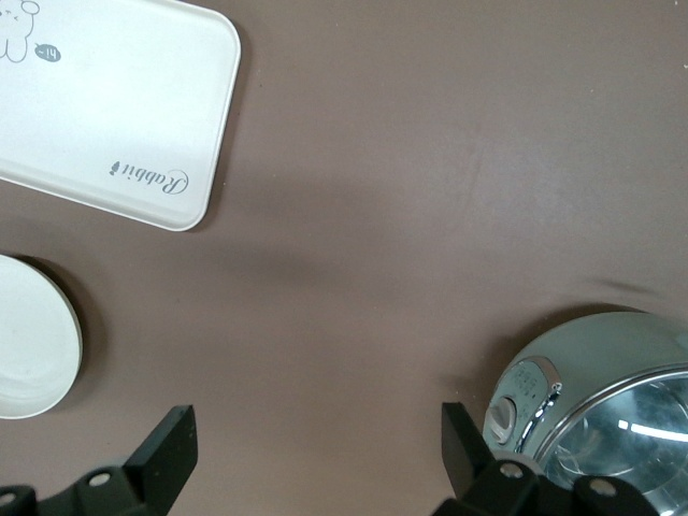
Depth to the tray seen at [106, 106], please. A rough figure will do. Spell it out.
Forty-three centimetres
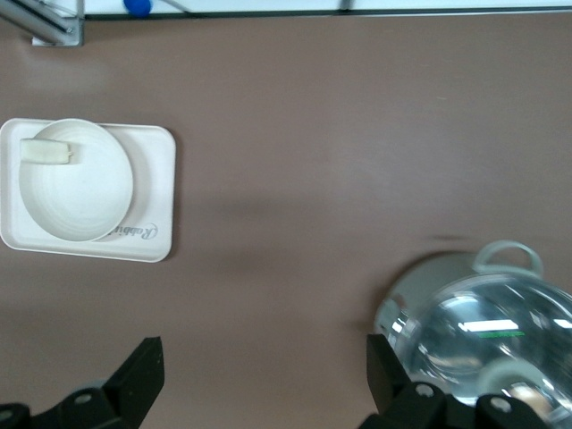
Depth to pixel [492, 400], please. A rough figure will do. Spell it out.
Ten centimetres
